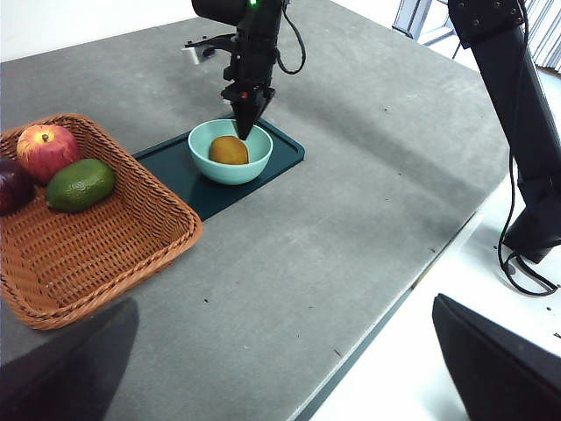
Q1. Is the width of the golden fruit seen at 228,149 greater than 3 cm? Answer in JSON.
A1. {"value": true}

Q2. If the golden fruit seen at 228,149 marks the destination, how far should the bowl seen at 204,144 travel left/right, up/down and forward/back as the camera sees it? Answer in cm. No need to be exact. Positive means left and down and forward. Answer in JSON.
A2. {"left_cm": -4, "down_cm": 1, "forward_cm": -3}

